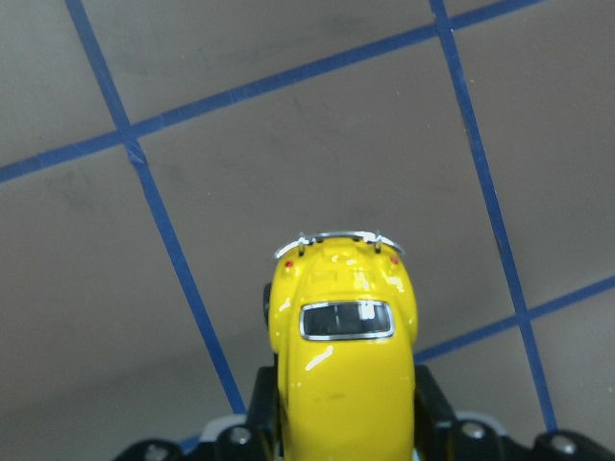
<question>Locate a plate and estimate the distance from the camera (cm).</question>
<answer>This image doesn't seem to have a plate in it.</answer>
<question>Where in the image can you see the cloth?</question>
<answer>The camera can't see the cloth from here.</answer>
